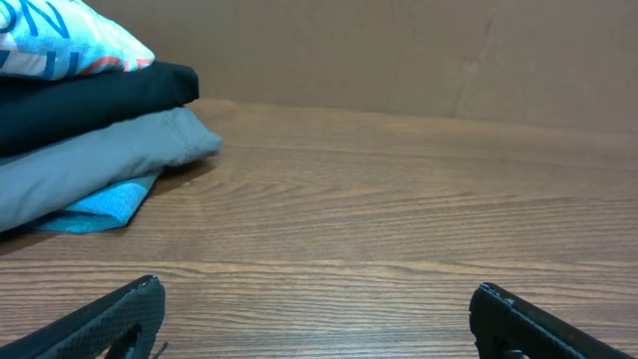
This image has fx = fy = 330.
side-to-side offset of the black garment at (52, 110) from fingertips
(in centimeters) From here, 23.8 cm left.
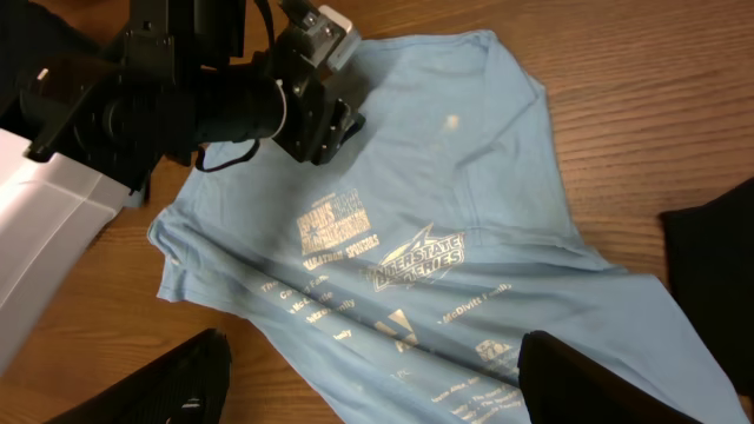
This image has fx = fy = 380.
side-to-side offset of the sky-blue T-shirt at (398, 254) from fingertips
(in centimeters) From here, 2.5 cm right.
